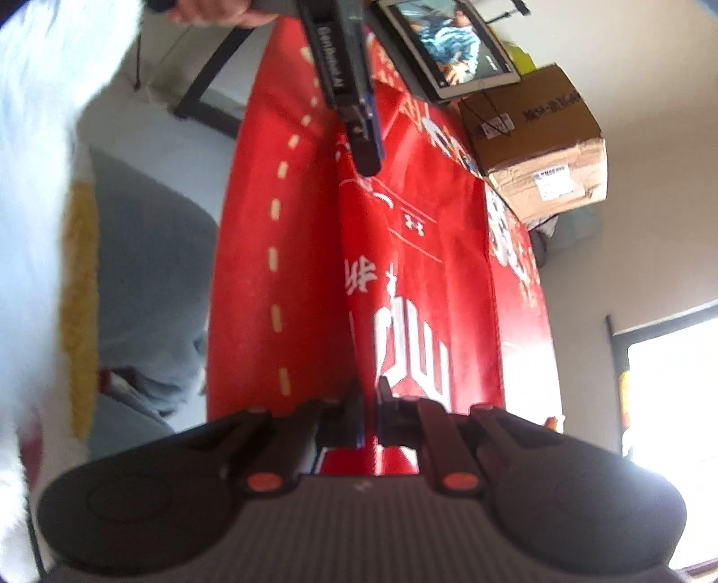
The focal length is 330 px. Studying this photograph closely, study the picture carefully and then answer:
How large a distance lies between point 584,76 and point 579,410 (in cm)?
142.0

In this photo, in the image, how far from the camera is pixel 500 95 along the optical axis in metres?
0.504

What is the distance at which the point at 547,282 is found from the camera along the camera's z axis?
140.8cm

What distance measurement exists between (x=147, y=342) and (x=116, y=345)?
40mm

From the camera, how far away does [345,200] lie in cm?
17.2

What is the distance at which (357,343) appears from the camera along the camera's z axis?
133 millimetres

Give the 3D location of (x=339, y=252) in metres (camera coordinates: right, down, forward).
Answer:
(-0.013, -0.030, 0.181)

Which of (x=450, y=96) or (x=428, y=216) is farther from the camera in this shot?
(x=450, y=96)

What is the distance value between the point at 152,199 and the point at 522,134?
22.57 inches

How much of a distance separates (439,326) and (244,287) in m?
0.153

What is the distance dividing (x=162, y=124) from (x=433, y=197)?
0.989m

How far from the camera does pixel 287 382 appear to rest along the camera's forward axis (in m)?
0.135

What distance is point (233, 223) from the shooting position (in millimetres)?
134

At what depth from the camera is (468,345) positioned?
0.885 ft

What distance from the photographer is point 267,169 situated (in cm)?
15.6

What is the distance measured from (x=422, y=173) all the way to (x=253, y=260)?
20.7cm

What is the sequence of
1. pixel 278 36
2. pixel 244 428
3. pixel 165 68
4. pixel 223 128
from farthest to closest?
pixel 223 128 > pixel 165 68 > pixel 278 36 > pixel 244 428

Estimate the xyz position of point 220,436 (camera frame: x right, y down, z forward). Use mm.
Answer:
(-36, 32, 73)

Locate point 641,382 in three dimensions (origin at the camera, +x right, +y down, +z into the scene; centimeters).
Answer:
(131.0, 35.0, 112.2)

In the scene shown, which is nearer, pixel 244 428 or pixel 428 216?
pixel 244 428

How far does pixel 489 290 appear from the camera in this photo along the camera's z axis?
0.318 m

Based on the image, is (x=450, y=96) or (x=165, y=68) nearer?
(x=450, y=96)

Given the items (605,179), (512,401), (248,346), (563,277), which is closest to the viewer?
(248,346)
